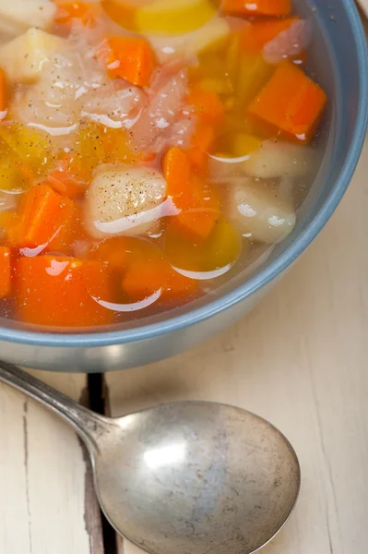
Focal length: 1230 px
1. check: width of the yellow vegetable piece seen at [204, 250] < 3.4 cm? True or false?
True
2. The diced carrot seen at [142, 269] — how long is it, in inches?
It comes to about 0.8 in.
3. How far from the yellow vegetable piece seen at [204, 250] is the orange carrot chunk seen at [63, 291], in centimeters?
About 3.2 cm, straight-line.
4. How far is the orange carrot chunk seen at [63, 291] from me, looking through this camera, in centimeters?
About 25.3 cm from the camera.
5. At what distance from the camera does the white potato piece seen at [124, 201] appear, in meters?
I'd estimate 0.263 m.
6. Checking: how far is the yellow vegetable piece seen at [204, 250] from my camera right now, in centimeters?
Looks like 26.1 cm.
